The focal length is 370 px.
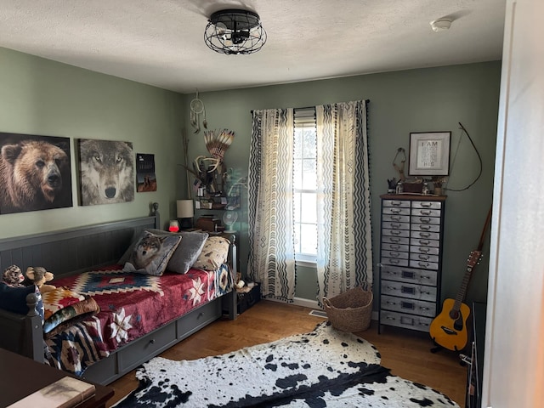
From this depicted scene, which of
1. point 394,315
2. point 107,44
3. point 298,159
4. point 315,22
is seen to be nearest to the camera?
point 315,22

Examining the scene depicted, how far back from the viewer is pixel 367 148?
369cm

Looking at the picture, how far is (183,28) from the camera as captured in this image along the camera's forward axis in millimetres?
2438

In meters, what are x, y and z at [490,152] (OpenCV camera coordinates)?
(1.93, -0.45, 3.23)

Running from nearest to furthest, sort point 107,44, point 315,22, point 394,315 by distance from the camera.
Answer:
point 315,22 → point 107,44 → point 394,315

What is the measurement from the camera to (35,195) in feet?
10.1

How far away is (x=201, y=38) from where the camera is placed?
8.66ft

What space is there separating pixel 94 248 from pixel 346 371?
2.58 m

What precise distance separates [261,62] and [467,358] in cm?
272

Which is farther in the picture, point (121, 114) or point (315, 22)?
point (121, 114)

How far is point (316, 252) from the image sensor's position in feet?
13.5

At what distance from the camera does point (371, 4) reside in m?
2.08

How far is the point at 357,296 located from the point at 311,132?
5.92 feet

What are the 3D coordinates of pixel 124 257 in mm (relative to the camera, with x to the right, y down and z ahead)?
(-1484, 535, 3684)

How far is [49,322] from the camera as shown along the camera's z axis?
7.36 feet

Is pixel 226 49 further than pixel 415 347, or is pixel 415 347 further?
pixel 415 347

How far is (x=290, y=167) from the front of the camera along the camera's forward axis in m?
4.09

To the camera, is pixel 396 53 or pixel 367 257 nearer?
pixel 396 53

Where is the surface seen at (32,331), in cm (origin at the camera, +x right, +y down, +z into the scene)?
(-134, 72, 205)

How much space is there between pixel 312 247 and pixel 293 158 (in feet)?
3.38

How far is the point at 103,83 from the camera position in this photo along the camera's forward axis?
364 cm

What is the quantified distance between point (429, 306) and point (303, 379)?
132cm

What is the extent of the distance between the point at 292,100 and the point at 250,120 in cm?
57
